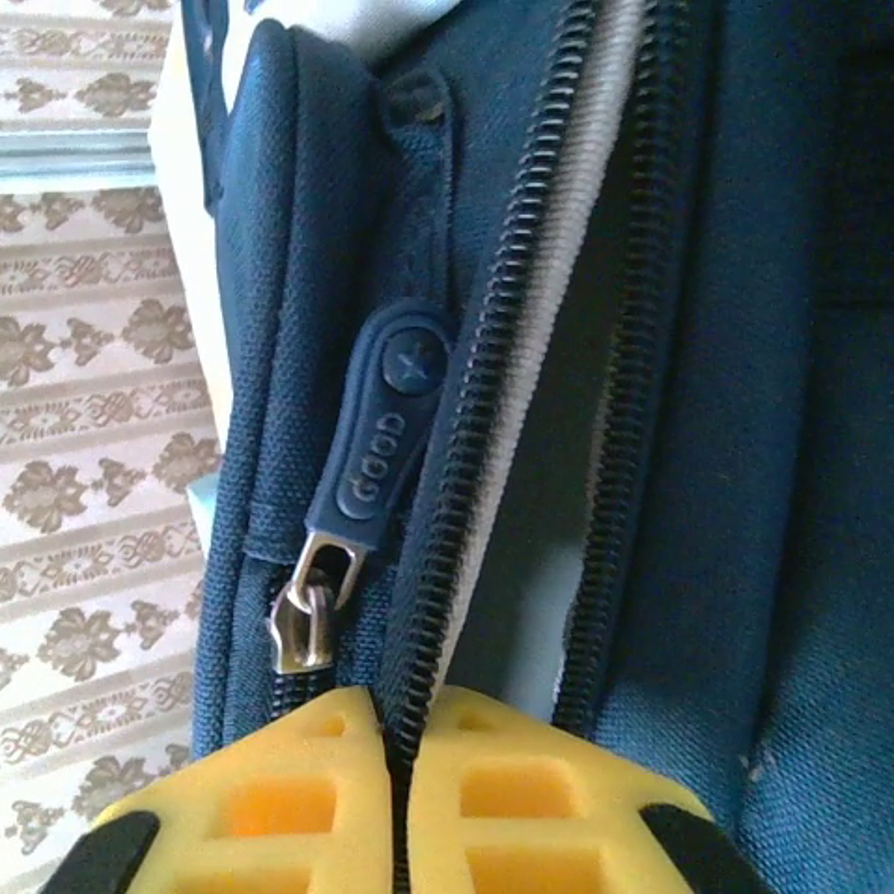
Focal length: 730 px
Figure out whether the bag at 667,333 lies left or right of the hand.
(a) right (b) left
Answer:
(a) right
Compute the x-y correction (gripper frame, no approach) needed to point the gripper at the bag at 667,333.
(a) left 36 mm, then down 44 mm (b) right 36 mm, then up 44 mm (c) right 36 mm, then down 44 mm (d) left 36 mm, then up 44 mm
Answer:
(b) right 36 mm, then up 44 mm
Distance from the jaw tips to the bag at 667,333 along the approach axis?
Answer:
25 mm.
